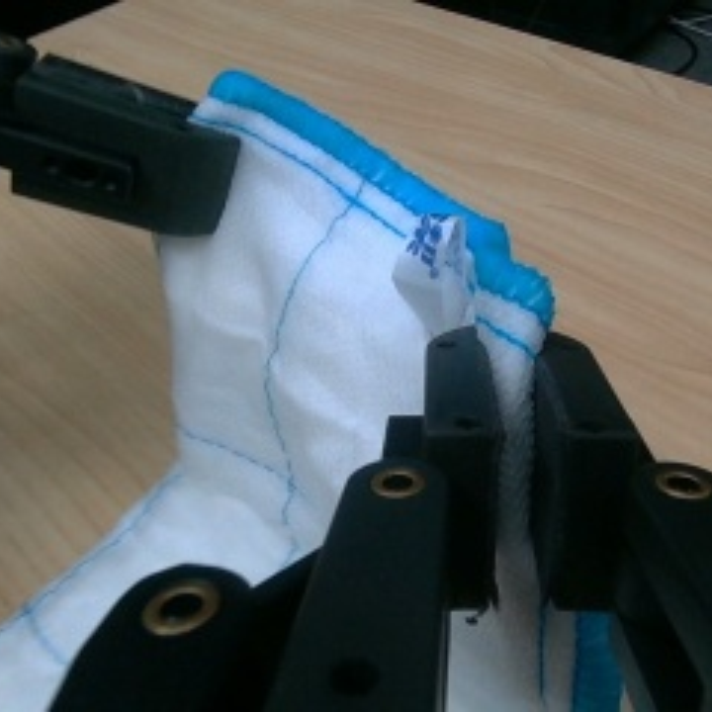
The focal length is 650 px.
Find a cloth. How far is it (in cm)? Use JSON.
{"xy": [348, 265], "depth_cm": 10.8}
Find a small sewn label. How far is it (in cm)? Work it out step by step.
Location: (431, 274)
Opposite edges: (428, 330), (438, 215)
Size in pixels = sqrt((438 - 428)**2 + (330 - 215)**2) = 115 px
Physical size ~ 1.7 cm
Distance from the camera = focal length * physical size / size in pixels = 650 * 1.7 / 115 = 9.6 cm
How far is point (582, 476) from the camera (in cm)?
7.5
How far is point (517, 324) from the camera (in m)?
0.098
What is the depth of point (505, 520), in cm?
9.1
